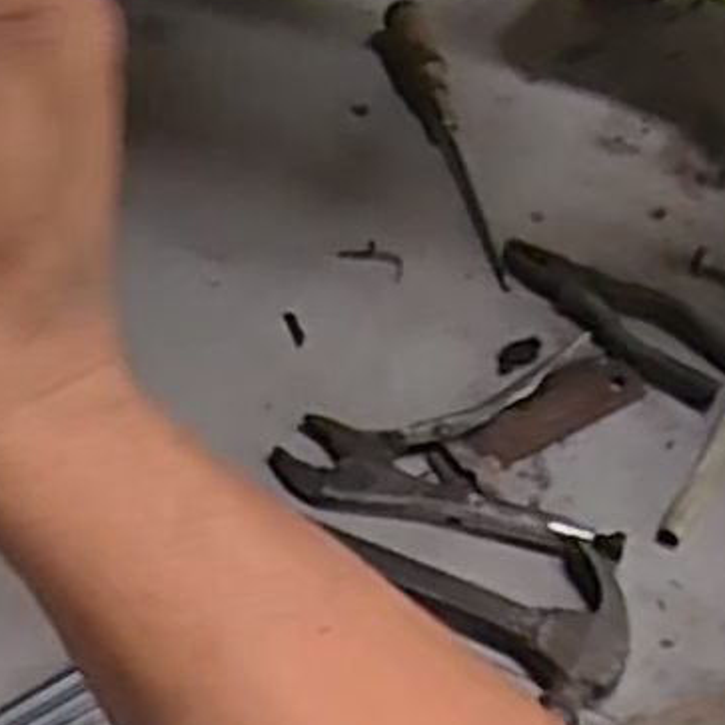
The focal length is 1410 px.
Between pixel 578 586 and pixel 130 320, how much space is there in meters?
0.355

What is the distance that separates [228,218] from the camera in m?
1.023

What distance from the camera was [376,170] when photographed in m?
1.040

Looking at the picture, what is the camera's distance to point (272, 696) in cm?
26.8

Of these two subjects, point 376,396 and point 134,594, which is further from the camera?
point 376,396

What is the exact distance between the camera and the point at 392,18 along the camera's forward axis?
1.114m

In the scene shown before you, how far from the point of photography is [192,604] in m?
0.268

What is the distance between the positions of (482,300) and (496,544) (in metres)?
0.191

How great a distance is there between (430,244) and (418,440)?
0.167 metres

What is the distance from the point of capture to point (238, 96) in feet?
3.571

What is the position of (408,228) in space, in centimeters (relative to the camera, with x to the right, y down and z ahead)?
(3.2, -9.6, 101.5)

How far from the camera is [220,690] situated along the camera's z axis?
268mm

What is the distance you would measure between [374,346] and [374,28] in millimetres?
297

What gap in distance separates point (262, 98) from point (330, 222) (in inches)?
5.23

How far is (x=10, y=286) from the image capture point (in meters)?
0.254

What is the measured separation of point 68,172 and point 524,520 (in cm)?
64.1

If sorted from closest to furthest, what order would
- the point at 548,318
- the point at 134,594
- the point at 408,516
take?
the point at 134,594 → the point at 408,516 → the point at 548,318

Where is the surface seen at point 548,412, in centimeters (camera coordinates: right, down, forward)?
(11.8, 3.2, 92.1)

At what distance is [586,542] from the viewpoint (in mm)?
849

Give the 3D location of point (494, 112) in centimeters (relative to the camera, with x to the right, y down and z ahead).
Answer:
(9.6, -18.4, 105.5)

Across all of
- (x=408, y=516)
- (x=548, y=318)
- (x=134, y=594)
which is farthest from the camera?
(x=548, y=318)

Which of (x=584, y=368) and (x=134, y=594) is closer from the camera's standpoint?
(x=134, y=594)
